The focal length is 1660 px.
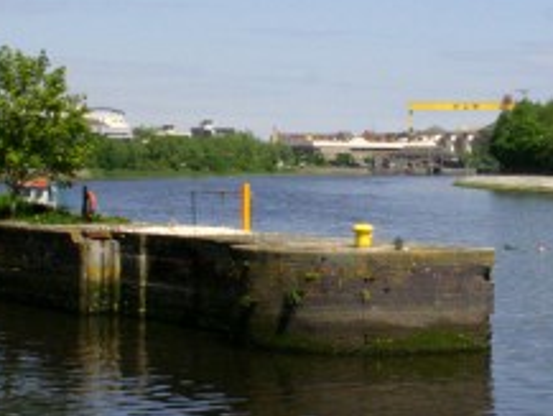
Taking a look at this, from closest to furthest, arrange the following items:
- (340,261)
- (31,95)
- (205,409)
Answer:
(205,409) < (340,261) < (31,95)

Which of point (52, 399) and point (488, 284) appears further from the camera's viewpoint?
point (488, 284)

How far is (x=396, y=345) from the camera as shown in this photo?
116ft

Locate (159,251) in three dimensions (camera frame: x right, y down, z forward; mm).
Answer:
(-3084, 1144, 43862)

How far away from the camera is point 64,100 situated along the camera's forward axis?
5868 centimetres

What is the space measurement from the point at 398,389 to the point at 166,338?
10136 mm

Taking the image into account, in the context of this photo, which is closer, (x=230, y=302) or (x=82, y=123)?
(x=230, y=302)

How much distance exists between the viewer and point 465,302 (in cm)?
3641

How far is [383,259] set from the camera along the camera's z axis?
35.0 m

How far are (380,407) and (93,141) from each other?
32.2m

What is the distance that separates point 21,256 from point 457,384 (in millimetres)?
21198

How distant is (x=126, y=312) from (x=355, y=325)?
11.8m

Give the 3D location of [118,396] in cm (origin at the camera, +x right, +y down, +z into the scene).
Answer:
(-297, 355, 3128)

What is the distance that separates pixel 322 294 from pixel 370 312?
3.61 ft

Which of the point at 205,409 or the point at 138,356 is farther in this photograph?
the point at 138,356

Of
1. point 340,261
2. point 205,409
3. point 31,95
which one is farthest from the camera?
point 31,95

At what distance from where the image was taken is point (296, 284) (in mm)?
35335

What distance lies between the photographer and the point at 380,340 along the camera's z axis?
3523 centimetres

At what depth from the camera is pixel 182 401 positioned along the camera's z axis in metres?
30.5

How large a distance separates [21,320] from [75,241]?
2.64 meters

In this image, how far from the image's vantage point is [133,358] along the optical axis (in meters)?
36.8

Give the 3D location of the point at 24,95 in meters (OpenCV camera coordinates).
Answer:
(-8.75, -3.89, 58.12)

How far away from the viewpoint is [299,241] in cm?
4085
